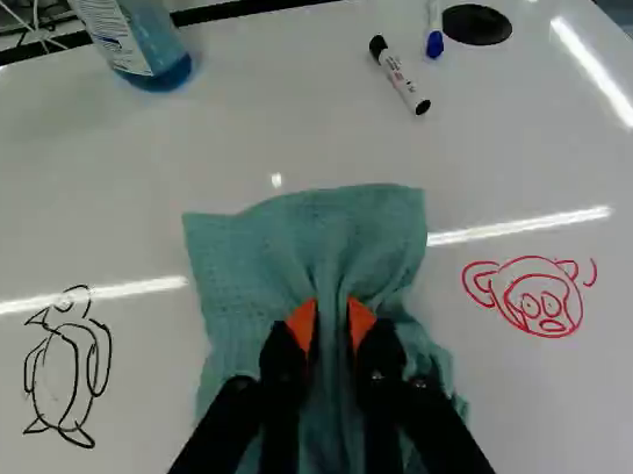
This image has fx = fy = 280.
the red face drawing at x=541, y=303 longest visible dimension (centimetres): 8.7
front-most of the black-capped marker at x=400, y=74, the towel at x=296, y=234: towel
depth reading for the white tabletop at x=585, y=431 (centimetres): 17.5
